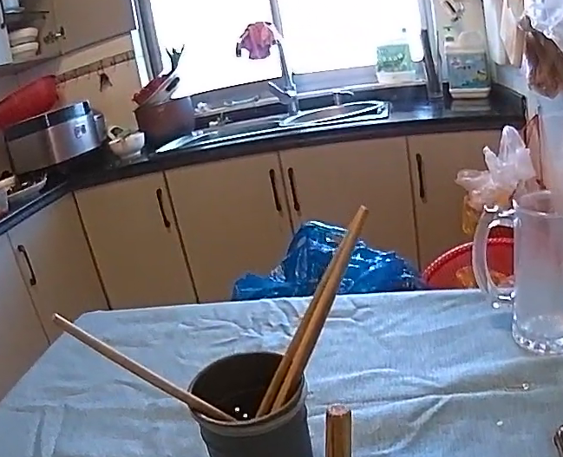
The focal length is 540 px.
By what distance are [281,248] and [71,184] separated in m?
0.749

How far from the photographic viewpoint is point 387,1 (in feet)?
6.330

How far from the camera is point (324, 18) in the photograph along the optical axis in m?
2.001

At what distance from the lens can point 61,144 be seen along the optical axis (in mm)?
1675

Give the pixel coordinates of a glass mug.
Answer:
[551, 274]

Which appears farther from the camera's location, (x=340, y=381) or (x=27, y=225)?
(x=27, y=225)

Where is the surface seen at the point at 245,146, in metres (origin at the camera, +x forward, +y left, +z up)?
(1.573, 0.106, 0.244)

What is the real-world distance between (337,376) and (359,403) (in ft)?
0.168

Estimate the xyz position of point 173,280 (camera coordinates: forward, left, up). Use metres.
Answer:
(1.778, 0.368, -0.168)

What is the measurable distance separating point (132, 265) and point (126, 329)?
3.722 feet

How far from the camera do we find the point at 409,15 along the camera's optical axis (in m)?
1.924

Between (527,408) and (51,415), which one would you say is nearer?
(527,408)

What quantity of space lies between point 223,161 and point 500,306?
114.8 centimetres

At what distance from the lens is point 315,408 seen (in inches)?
18.43

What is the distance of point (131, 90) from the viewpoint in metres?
2.134

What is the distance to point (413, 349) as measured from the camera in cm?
53.1

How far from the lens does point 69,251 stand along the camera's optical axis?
1.683 meters

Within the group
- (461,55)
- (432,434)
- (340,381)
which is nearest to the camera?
(432,434)
